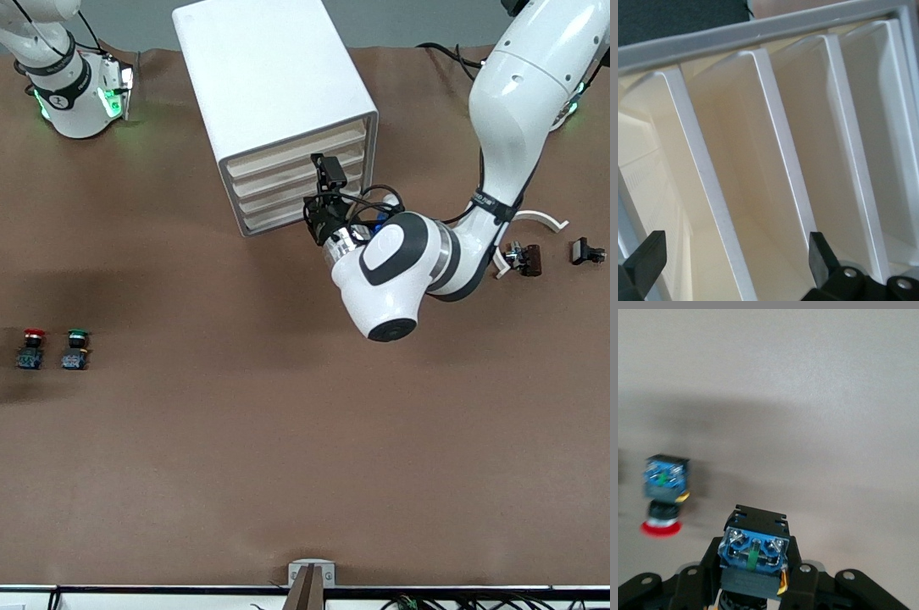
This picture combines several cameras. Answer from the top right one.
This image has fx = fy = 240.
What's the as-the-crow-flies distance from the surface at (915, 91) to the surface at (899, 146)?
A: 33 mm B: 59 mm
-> B
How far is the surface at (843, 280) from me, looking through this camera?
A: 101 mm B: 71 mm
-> A
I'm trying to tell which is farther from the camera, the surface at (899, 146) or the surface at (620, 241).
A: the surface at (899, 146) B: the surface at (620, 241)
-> A
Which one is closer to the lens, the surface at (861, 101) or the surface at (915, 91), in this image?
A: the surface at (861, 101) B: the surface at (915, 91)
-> B
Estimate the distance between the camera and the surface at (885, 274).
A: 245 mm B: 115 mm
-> A
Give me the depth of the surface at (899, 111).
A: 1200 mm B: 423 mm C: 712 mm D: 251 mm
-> D
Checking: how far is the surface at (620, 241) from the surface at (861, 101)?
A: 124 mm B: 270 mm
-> B
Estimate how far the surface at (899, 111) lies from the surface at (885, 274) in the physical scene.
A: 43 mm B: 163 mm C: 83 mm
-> B
